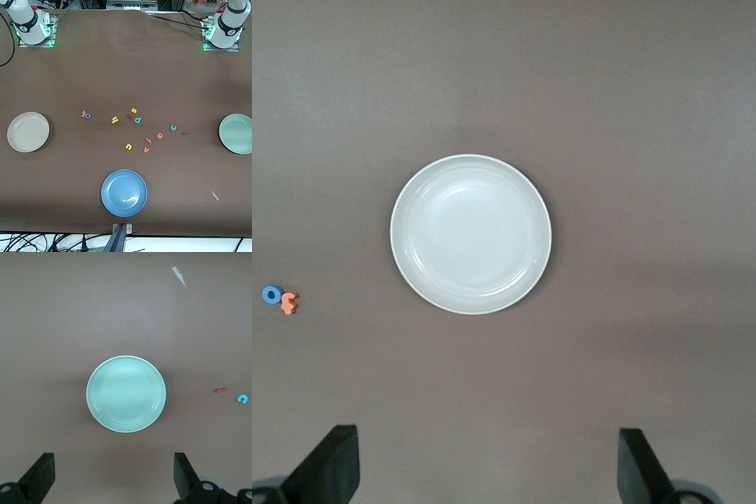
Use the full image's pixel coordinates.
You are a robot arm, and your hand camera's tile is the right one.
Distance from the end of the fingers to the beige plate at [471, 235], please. 42.0 centimeters
